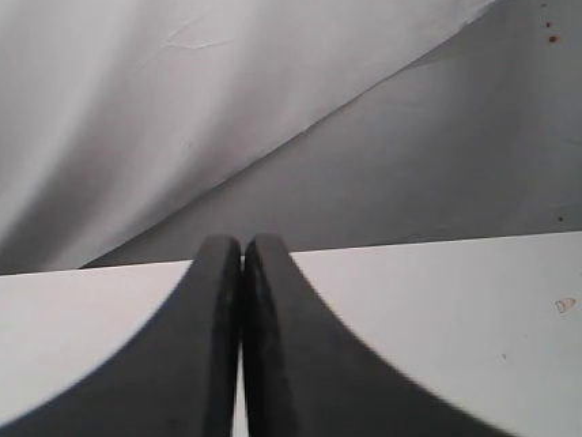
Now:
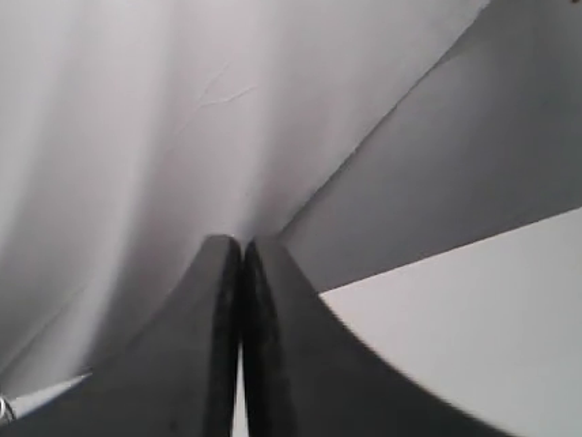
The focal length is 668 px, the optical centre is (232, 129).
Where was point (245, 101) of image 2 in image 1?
[212, 53]
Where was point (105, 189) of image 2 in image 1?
[49, 104]
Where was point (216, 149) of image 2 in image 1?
[172, 92]
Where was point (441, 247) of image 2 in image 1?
[361, 241]
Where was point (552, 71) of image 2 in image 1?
[512, 102]
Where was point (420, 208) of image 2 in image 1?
[352, 201]
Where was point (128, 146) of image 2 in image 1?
[83, 66]
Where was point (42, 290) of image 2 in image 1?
out of view
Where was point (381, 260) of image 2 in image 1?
[301, 240]
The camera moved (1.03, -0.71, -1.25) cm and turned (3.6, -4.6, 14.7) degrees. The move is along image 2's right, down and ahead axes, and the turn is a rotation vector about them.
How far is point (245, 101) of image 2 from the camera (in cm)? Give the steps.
In image 1: (212, 53)
Lens distortion: small
Without the rotation = (212, 53) rotated by (-3.6, 4.6, -14.7) degrees = (252, 96)
Shift in x = 252 - 245 = 7 px, too small to triangulate
Estimated depth ~ 96.9 cm
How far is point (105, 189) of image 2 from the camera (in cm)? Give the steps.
In image 1: (49, 104)
Lens distortion: small
Without the rotation = (49, 104) rotated by (-3.6, 4.6, -14.7) degrees = (110, 185)
Shift in x = 110 - 105 = 5 px, too small to triangulate
Estimated depth ~ 108.6 cm
